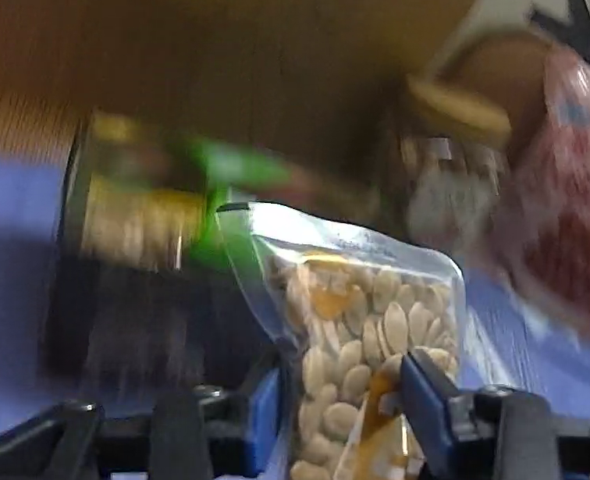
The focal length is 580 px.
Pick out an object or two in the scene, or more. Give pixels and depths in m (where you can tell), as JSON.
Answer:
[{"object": "dark box", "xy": [136, 293], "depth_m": 0.238}, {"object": "clear seed packet", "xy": [365, 319]}]

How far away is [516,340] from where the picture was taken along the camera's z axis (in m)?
0.447

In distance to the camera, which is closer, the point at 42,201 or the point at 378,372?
the point at 378,372

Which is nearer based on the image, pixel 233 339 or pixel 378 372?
pixel 378 372

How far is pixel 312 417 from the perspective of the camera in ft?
0.439

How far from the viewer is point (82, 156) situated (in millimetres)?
284

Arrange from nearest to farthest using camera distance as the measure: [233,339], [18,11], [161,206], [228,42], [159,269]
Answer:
[159,269] < [233,339] < [161,206] < [18,11] < [228,42]

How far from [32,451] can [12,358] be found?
193mm

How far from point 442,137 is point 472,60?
0.110m

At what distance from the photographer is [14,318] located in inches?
10.68

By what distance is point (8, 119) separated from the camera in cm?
38.2

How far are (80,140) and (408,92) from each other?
0.249 metres

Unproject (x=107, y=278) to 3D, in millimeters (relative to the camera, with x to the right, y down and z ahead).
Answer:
(-77, 16, 231)

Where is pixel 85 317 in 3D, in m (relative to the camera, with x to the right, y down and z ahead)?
(-0.091, 0.033, 0.239)

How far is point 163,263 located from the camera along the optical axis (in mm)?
234

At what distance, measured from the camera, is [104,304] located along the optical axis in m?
0.238

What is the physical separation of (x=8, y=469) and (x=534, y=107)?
0.534 metres

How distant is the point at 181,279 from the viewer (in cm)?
24.1
